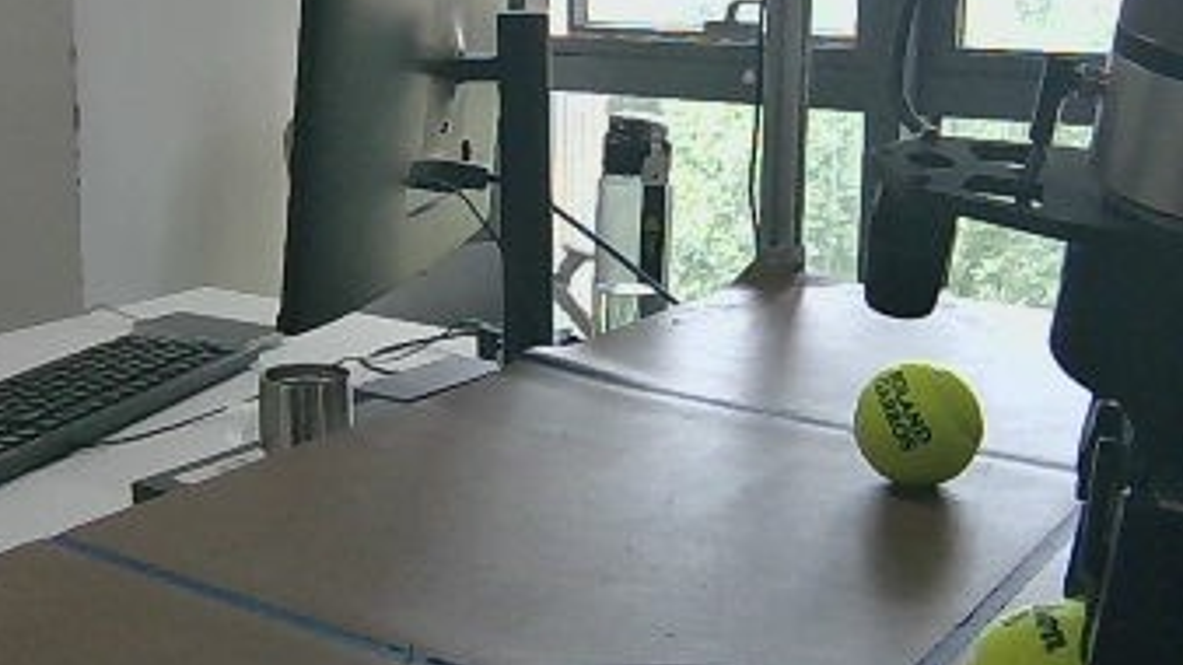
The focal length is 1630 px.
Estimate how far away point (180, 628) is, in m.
0.687
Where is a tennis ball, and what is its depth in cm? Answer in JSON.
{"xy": [915, 418], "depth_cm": 86.3}
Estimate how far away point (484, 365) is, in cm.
142.8
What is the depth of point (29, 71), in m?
2.442
